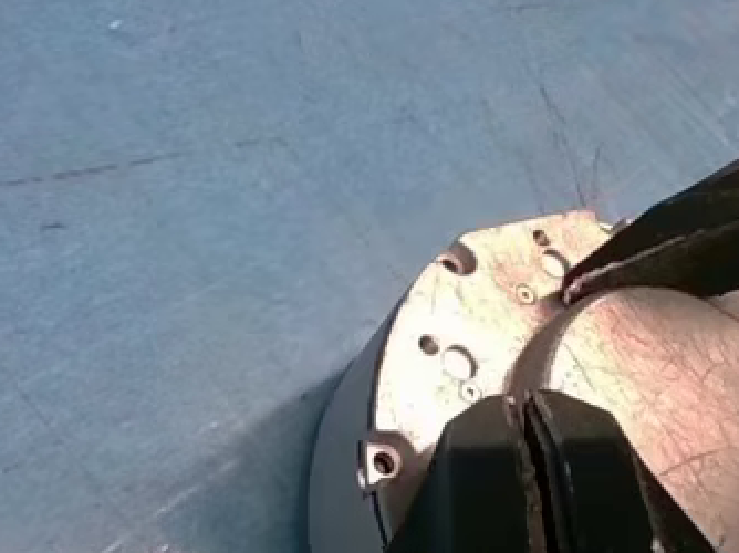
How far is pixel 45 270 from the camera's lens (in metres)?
0.145

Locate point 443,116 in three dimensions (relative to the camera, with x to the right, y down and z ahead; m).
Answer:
(0.018, -0.038, 0.206)

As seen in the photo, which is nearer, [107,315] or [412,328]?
[412,328]

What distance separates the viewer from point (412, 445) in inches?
4.14

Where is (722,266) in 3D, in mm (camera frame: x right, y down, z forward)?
(56, -2, 133)

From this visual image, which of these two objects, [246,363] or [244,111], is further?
[244,111]

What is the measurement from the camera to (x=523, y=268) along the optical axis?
0.439 ft

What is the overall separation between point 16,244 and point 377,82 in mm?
91

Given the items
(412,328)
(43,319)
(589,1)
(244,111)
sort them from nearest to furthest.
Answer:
(412,328) < (43,319) < (244,111) < (589,1)

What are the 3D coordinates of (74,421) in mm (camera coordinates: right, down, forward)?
(-44, 22, 133)

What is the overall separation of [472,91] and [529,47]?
32mm

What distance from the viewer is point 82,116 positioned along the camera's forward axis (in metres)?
0.165

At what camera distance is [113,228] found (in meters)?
0.154

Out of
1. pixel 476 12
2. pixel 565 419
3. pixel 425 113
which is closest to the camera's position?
pixel 565 419

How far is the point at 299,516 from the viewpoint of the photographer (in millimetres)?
139

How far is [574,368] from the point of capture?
11.3 centimetres

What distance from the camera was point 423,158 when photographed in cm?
19.5

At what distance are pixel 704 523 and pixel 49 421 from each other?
9.4 centimetres

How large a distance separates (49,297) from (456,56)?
122 millimetres

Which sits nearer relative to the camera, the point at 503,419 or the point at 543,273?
the point at 503,419

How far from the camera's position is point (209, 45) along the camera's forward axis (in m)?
0.188

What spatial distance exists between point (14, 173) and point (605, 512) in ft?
0.391
